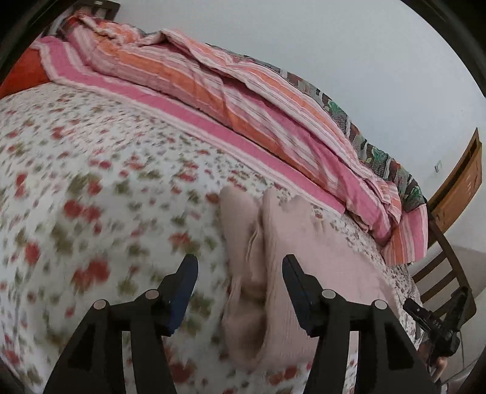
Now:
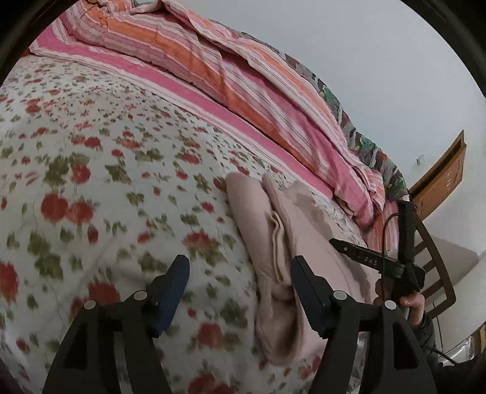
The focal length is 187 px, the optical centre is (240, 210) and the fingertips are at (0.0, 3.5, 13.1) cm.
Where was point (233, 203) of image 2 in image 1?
[221, 214]
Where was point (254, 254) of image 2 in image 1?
[230, 257]
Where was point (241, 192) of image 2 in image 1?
[229, 204]
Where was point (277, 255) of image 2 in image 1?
[250, 257]
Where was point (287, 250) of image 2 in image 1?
[262, 252]
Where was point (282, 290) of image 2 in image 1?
[254, 288]
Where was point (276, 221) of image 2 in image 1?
[255, 228]
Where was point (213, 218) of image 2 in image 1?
[198, 225]
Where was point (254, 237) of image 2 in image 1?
[234, 242]
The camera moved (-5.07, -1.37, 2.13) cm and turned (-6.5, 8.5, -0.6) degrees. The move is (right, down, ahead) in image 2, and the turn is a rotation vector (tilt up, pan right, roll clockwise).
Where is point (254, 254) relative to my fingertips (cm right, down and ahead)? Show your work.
In image 1: (230, 257)
Lens distortion: small
Corrected for the turn = (230, 257) rotated by (6.5, -8.5, 0.6) degrees = (202, 235)
Shift in x = 202 - 254 = -52 px
Pixels from centre = 202 - 240 = -38 px
Depth = (focal length * move right - pixels from centre * move ahead) / shift = (187 * (-5.07) - (-38) * 2.13) / (-52) = (-948.09 - (-80.94)) / (-52) = -867.15 / (-52) = 16.7 cm
Right of the camera = (x - centre x) * depth / focal length = (254 - 240) * 16.7 / 187 = 1.3 cm
Down from the camera = (y - centre y) * depth / focal length = (254 - 210) * 16.7 / 187 = 3.9 cm
Offset = (right, down, depth) - fingertips = (1.3, 3.9, 16.7) - (0.0, 3.5, 13.1) = (1.3, 0.4, 3.6) cm
Between the fingers? no
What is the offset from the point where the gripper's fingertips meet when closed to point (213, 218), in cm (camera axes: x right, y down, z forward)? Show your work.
In image 1: (198, 225)
Lens distortion: small
Corrected for the turn = (198, 225) rotated by (6.5, -8.5, 0.6) degrees = (168, 203)
Shift in x = 168 - 213 = -45 px
Pixels from centre = 168 - 240 = -72 px
Depth = (focal length * move right - pixels from centre * move ahead) / shift = (187 * (-5.07) - (-72) * 2.13) / (-45) = (-948.09 - (-153.36)) / (-45) = -794.73 / (-45) = 17.7 cm
Right of the camera = (x - centre x) * depth / focal length = (213 - 240) * 17.7 / 187 = -2.6 cm
Down from the camera = (y - centre y) * depth / focal length = (218 - 210) * 17.7 / 187 = 0.8 cm
Offset = (right, down, depth) - fingertips = (-2.6, 0.8, 17.7) - (0.0, 3.5, 13.1) = (-2.6, -2.7, 4.6) cm
Between the fingers? no
